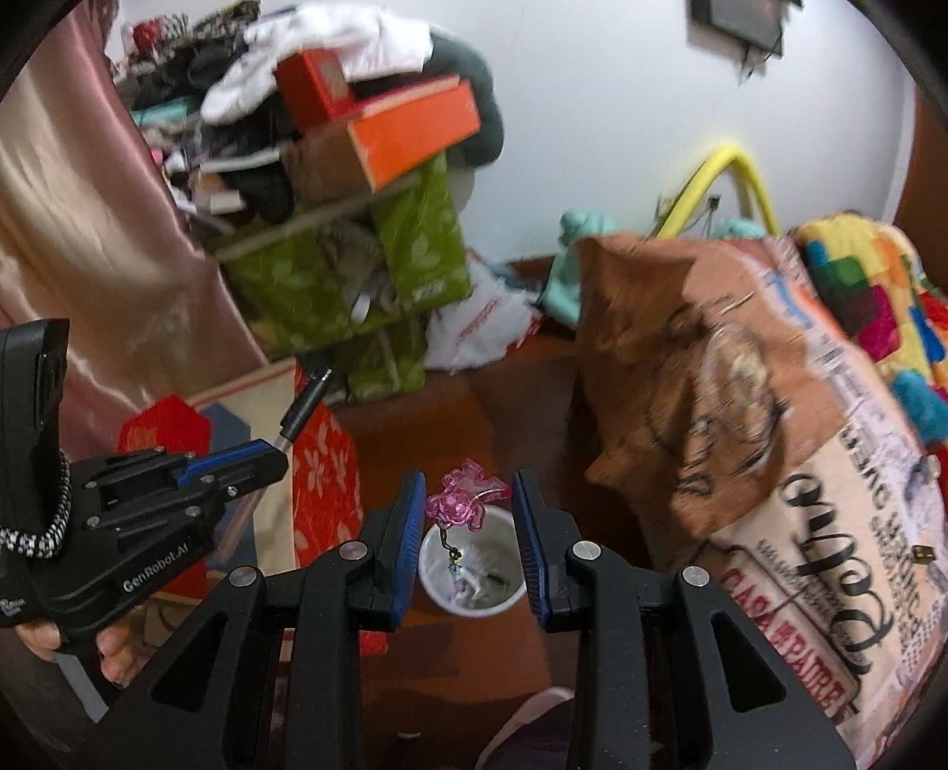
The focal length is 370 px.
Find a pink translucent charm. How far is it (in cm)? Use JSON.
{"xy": [459, 506], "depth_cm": 12.4}
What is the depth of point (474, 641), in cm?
59.5
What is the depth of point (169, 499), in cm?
11.0
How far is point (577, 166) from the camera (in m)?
0.91
